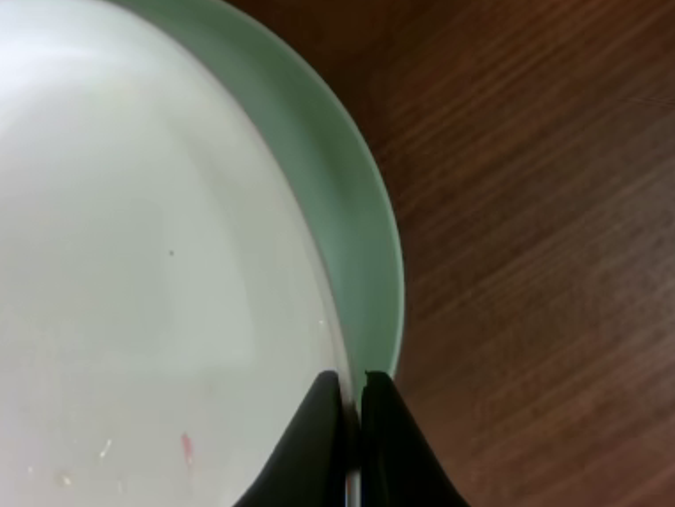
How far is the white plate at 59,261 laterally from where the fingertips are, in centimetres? left: 7 cm
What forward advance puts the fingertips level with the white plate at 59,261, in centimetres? 4 cm
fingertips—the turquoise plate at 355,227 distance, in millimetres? 85 mm
